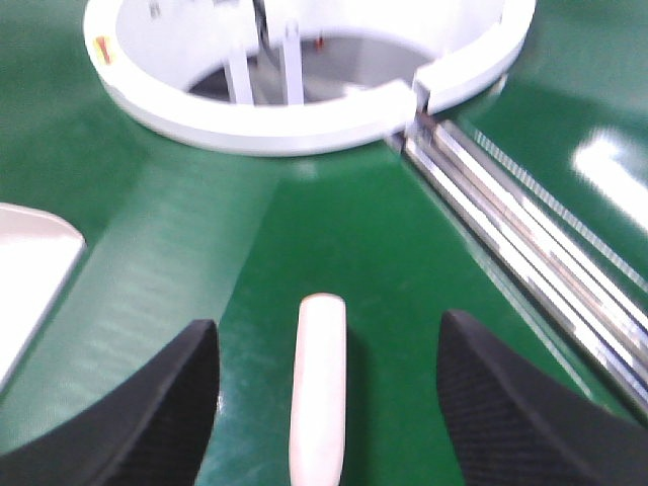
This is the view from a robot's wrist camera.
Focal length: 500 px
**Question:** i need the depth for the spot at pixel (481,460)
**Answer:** About 8.9 cm.

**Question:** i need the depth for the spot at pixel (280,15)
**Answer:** About 101.7 cm.

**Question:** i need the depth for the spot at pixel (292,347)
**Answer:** About 44.0 cm.

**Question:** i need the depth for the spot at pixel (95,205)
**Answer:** About 55.0 cm.

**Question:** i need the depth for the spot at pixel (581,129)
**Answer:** About 61.3 cm.

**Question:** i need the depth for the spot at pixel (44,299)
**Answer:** About 47.3 cm.

